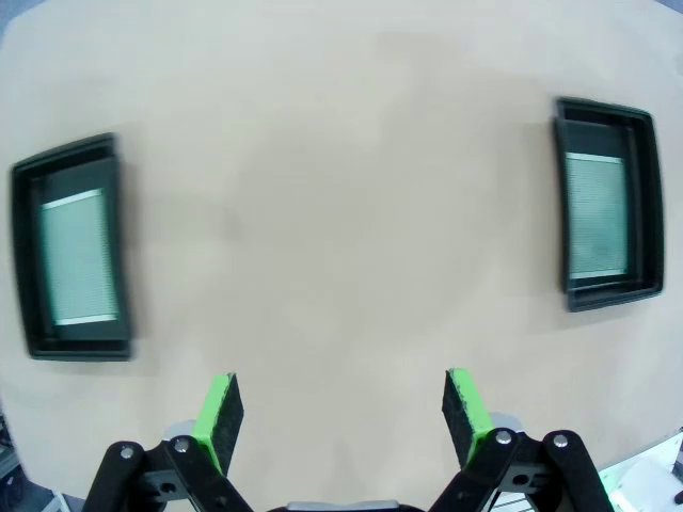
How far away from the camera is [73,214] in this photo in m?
0.29

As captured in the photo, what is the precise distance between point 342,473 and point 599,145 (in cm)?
40.5

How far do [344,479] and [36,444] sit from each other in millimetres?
364

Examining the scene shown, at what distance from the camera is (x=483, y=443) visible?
94mm

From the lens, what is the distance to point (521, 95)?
305mm

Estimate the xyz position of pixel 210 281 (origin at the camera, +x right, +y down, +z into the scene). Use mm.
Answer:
(-109, 16, 307)

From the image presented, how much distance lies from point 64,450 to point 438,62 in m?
0.56

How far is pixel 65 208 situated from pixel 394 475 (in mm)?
401

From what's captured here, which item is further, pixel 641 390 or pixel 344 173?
pixel 641 390

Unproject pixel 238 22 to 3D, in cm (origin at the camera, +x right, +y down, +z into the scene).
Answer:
(-9.3, -21.5, 29.1)

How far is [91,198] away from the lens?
0.960 ft

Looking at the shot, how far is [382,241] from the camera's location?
1.018 ft

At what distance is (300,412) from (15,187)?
34.4 cm

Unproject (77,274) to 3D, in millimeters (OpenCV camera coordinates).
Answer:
(-246, 12, 299)

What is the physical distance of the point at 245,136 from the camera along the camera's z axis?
0.983 ft

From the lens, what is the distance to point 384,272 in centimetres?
31.2

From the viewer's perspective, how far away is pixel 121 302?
298mm

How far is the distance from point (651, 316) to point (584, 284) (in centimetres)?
12.0

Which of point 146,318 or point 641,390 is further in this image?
point 641,390

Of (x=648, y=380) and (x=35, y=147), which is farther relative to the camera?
(x=648, y=380)

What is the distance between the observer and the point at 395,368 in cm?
31.9
